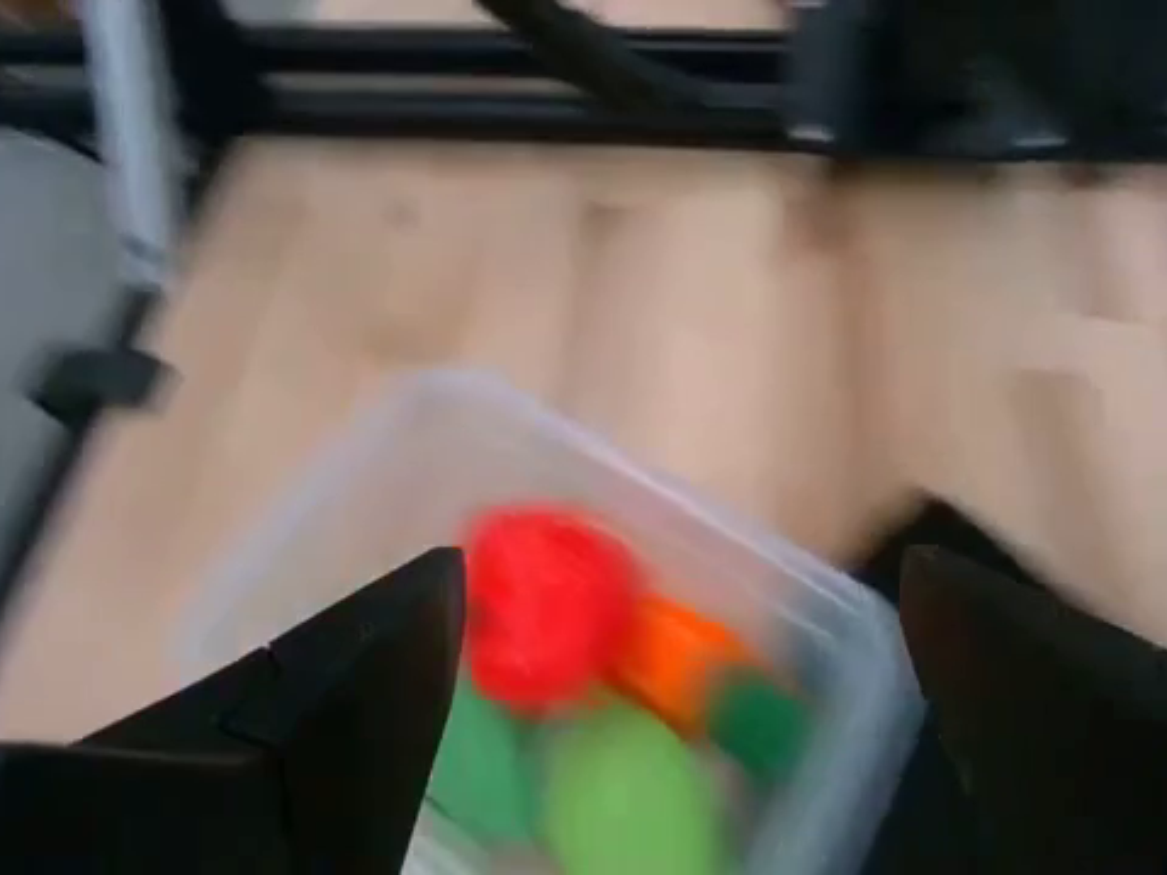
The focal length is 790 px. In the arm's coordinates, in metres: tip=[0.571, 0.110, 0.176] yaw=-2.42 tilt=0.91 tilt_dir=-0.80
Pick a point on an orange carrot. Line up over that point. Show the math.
Orange carrot: pixel (677, 655)
Going straight down, the gripper lands at: (690, 753)
Gap right in the picture: about -0.003 m
Gap up in the picture: about 0.027 m
Picture right, in the arm's axes = (cos(yaw), sin(yaw)) = (cos(-2.42), sin(-2.42)) = (-0.751, -0.661)
Picture up, in the arm's axes = (-sin(yaw), cos(yaw)) = (0.661, -0.751)
Move = gap right * picture right + gap up * picture up = -0.003 * (-0.751, -0.661) + 0.027 * (0.661, -0.751) = (0.020, -0.018) m
Target = tip + move = (0.571, 0.110) + (0.020, -0.018) = (0.591, 0.092) m
Distance to move = sqrt(0.020^2 + (-0.018)^2) = 0.027 m
Lined up before moving (within 0.02 m)? 0.027 >= 0.02, so no
